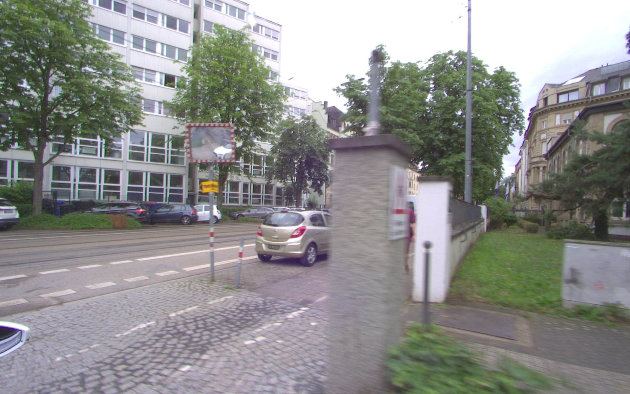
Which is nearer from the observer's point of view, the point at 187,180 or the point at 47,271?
the point at 47,271

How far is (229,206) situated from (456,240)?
35447 millimetres

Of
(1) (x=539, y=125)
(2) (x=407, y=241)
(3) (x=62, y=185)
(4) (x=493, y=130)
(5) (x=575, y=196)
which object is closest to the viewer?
(2) (x=407, y=241)

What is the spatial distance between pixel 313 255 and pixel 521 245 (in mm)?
8997

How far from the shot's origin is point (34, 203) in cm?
2055

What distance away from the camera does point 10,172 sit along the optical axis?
93.0 ft

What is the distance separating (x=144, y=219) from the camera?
20.3 metres

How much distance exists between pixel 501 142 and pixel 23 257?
3367cm

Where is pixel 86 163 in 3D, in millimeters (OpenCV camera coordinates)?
(-20066, -3353, 28269)

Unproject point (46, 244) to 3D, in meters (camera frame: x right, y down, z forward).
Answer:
(-8.87, 1.32, 10.63)

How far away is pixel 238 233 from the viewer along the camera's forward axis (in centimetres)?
1692

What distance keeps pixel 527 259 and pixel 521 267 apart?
7.40ft

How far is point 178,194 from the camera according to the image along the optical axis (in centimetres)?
3260

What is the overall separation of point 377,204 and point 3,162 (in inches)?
1490

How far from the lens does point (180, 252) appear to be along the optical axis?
10.2m

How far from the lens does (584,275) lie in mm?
4527

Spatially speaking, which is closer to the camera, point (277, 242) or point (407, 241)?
point (407, 241)

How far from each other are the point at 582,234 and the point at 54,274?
20.5 metres

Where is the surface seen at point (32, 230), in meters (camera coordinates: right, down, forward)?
(-13.19, 1.24, 15.04)

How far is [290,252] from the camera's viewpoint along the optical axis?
27.3 ft

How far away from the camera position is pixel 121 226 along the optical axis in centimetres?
1814

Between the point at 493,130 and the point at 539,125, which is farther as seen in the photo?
the point at 539,125

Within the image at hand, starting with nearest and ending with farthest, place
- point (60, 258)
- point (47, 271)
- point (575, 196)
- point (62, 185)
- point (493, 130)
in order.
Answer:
point (47, 271)
point (60, 258)
point (575, 196)
point (493, 130)
point (62, 185)
